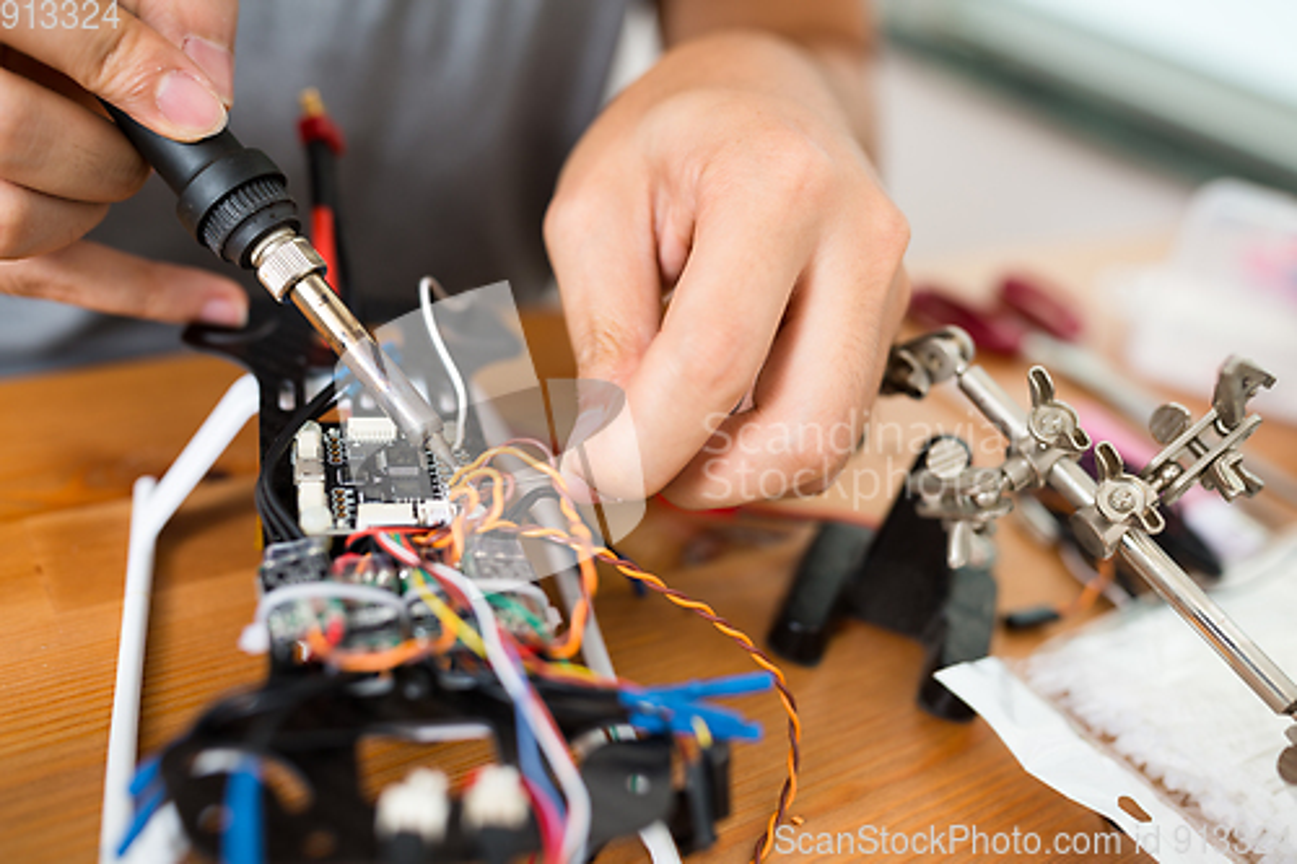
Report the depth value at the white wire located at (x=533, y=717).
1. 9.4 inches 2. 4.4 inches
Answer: 1.
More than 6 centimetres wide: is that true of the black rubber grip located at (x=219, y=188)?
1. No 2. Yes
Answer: 1.
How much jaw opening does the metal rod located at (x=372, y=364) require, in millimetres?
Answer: 9 millimetres.
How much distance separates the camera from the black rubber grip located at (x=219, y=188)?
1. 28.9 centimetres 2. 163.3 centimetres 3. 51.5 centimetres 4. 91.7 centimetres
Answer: 1.
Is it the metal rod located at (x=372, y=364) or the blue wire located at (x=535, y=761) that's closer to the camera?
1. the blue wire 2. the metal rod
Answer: 1.
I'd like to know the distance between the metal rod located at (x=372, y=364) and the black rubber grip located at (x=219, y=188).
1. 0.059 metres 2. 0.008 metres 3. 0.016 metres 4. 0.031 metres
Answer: 1.
